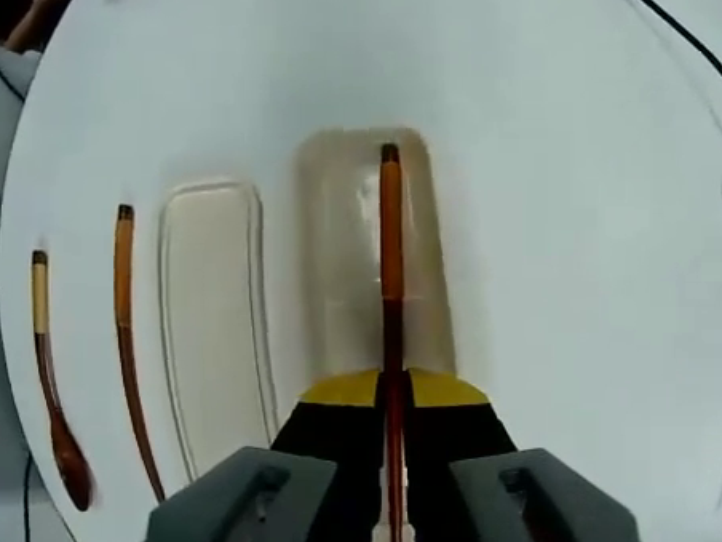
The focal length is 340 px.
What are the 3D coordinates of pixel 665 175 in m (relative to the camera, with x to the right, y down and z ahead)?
(0.171, -0.047, 0.127)

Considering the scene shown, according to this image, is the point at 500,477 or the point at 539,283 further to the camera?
the point at 539,283

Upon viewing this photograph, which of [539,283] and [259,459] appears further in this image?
[539,283]

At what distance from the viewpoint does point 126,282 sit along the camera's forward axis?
14.7 centimetres

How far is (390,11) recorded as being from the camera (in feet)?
0.484

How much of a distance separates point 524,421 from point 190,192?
0.611 feet

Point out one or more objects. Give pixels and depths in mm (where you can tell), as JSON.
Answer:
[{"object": "case lid", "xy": [211, 310], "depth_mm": 141}, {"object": "wooden spoon", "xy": [53, 382]}, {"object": "bench", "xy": [575, 247], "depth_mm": 131}, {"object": "case tray", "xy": [339, 247], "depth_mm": 138}, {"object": "single chopstick", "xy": [128, 334], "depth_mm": 145}]

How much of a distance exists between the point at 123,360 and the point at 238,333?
7.8cm

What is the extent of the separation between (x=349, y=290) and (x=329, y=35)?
0.133 meters

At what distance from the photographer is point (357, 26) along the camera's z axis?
14.8 cm

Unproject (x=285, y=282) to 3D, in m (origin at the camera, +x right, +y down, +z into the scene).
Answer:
(-0.032, 0.005, 0.139)

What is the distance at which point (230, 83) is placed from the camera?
15.1 centimetres

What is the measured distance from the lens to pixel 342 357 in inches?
5.29

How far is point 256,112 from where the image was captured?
14.8 centimetres

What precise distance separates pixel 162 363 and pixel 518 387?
164 mm

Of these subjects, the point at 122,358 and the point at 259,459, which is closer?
the point at 259,459

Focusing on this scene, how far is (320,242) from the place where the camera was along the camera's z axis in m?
0.139

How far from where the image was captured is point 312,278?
13.8 cm
